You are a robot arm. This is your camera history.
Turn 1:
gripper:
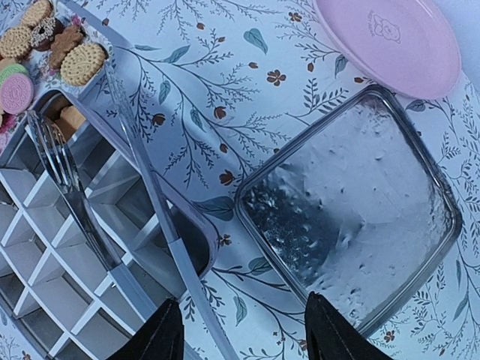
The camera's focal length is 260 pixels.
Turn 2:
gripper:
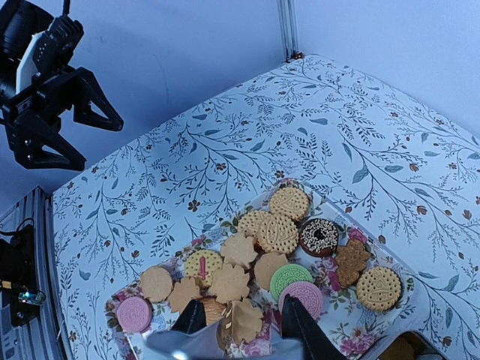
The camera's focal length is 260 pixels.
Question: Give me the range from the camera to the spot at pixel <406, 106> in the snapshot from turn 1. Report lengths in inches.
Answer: 8.6 inches

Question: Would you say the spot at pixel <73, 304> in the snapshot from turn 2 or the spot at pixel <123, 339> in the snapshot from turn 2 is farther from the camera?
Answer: The spot at pixel <73, 304> in the snapshot from turn 2

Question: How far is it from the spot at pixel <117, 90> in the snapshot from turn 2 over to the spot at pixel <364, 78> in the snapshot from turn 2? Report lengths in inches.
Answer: 20.7 inches

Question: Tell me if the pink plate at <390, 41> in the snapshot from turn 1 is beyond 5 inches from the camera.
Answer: Yes

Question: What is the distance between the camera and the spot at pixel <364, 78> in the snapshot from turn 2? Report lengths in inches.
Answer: 18.9 inches

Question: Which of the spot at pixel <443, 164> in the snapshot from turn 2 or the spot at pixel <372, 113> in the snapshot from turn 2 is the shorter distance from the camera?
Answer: The spot at pixel <443, 164> in the snapshot from turn 2

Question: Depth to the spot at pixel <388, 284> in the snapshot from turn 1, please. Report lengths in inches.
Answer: 7.8 inches

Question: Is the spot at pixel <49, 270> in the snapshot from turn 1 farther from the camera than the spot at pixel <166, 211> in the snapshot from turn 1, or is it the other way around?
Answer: The spot at pixel <49, 270> in the snapshot from turn 1

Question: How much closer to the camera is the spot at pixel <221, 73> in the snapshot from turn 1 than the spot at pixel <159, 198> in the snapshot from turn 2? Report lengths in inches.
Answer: 6.0 inches

